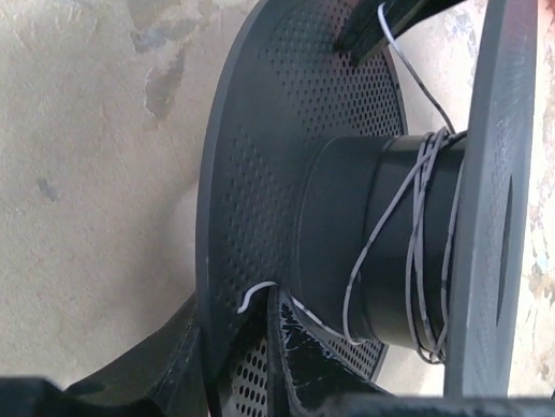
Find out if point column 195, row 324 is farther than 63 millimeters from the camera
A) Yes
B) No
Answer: A) Yes
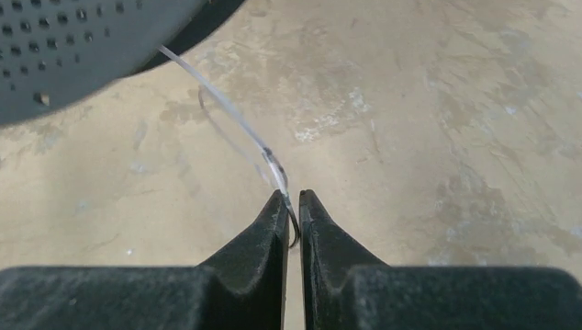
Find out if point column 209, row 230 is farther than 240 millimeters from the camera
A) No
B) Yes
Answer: B) Yes
